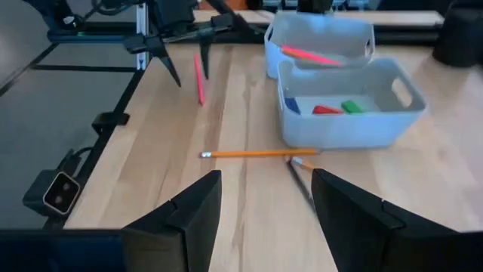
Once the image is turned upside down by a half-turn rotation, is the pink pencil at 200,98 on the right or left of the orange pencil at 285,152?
right
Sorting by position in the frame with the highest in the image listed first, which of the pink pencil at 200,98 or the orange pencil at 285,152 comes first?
the pink pencil
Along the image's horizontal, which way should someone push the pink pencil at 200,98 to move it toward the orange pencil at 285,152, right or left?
right
